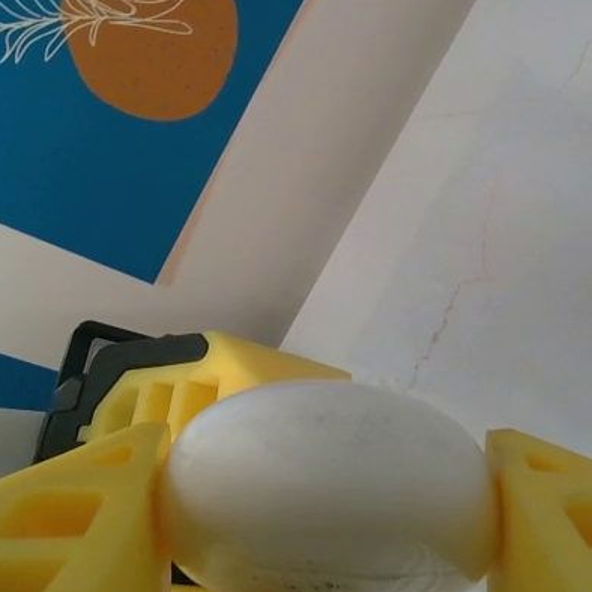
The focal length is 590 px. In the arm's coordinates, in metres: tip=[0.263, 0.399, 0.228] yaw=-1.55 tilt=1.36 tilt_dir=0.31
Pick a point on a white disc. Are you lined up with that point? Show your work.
White disc: at (328, 468)
Where the gripper would land if lowered straight down: (333, 461)
Error right in the image: about 0.014 m
Error up in the image: about -0.008 m
Image right, in the arm's axes = (cos(yaw), sin(yaw)) = (cos(-1.55), sin(-1.55)) = (0.021, -1.000)
Image up, in the arm's axes = (-sin(yaw), cos(yaw)) = (1.000, 0.021)
Move = error right * image right + error up * image up = 0.014 * (0.021, -1.000) + (-0.008) * (1.000, 0.021) = (-0.008, -0.014) m
Target = tip + move = (0.263, 0.399) + (-0.008, -0.014) = (0.255, 0.385) m
Distance to move = sqrt((-0.008)^2 + (-0.014)^2) = 0.016 m
Lined up (within 0.02 m)? 0.016 < 0.02, so yes
